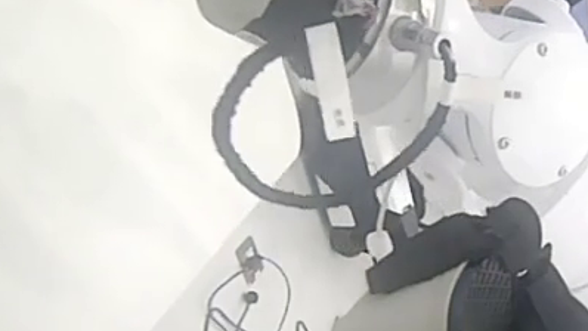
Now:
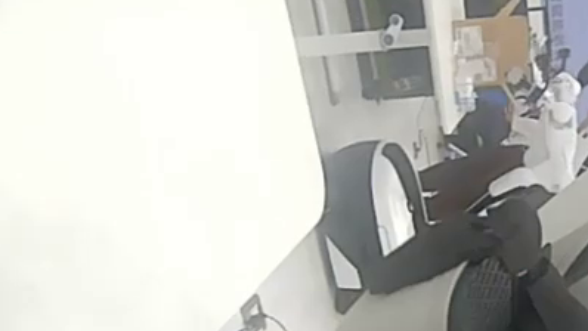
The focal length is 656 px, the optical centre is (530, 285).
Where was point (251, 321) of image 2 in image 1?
[247, 263]
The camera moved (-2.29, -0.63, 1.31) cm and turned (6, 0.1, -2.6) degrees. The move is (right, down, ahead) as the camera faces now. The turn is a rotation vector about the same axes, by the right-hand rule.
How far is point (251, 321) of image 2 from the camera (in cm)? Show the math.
In image 1: (247, 263)
Lens distortion: small
With the camera's turn undone = (247, 263) rotated by (-6, -0.1, 2.6) degrees = (245, 319)
Shift in x = 245 - 251 = -6 px, too small to triangulate
Depth ≈ 191.1 cm
